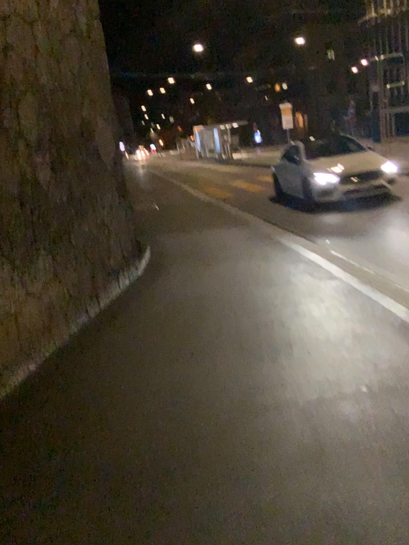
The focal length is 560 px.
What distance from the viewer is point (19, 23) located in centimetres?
432

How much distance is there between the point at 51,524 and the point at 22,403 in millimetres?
1358

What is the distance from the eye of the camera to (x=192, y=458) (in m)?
2.82

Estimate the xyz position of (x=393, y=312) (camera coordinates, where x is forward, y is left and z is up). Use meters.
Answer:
(4.61, -1.56, -0.33)

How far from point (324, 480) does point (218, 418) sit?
31.8 inches

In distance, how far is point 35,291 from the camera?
168 inches

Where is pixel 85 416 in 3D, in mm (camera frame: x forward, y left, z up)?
(3402, 706, -855)

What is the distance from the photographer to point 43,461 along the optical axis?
2947mm

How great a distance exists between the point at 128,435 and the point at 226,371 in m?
0.94

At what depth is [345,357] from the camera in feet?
12.6

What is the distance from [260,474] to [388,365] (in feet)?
4.68

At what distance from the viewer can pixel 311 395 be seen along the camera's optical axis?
3.37 metres

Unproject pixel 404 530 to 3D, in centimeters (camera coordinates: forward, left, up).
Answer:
(217, -77, -99)

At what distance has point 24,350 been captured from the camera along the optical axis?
13.2 feet

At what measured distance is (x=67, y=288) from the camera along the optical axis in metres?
4.92

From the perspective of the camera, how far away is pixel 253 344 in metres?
4.28
